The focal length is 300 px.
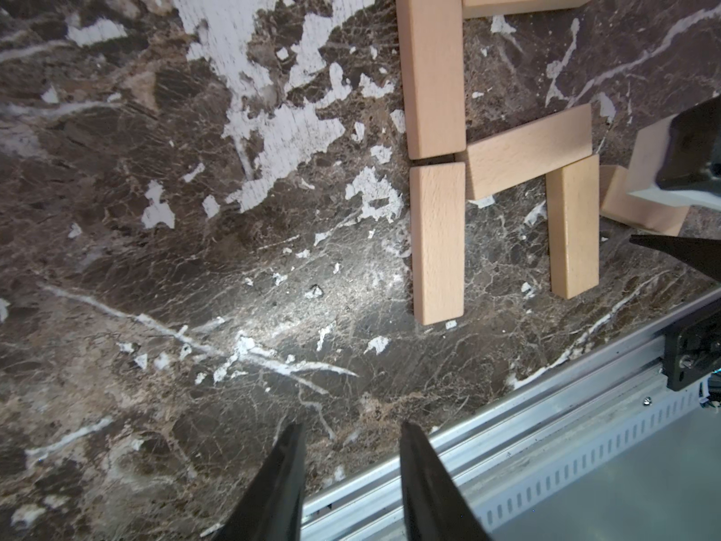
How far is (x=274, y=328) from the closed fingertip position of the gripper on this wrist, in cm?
9.7

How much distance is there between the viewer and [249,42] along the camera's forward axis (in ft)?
0.456

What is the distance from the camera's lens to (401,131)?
0.170m

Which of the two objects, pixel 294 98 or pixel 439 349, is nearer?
pixel 294 98

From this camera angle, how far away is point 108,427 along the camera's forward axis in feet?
0.533

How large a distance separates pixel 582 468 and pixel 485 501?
11.1 cm

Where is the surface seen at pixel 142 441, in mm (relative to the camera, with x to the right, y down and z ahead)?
(-124, 91, 170)

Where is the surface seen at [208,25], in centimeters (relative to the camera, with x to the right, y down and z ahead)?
(-6.7, -10.2, 13.3)

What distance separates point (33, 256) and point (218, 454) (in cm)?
13.8

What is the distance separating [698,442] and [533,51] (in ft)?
1.454

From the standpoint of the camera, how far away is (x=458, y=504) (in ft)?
0.211

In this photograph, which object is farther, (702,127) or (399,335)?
(399,335)

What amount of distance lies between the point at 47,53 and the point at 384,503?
0.316 meters

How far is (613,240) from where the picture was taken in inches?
9.52

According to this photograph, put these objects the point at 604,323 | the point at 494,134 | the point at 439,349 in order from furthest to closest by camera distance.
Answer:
the point at 604,323 > the point at 439,349 > the point at 494,134

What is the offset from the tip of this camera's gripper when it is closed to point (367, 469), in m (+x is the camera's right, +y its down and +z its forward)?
(0.007, 0.088, 0.130)

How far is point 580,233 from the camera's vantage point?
0.210 meters

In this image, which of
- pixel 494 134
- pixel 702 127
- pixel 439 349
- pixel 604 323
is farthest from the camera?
pixel 604 323

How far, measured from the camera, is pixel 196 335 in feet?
0.540

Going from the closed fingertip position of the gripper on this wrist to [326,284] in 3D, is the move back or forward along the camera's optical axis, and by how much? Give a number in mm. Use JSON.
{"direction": "forward", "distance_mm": 85}

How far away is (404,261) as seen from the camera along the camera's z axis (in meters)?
0.191

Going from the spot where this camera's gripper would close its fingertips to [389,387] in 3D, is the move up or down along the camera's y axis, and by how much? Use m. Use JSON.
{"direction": "down", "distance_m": 0.026}

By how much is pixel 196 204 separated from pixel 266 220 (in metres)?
0.033

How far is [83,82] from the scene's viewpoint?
0.125 metres

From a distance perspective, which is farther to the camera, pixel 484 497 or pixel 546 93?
pixel 484 497

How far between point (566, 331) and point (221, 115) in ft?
0.932

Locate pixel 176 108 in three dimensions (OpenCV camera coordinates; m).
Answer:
(-0.084, -0.069, 0.137)
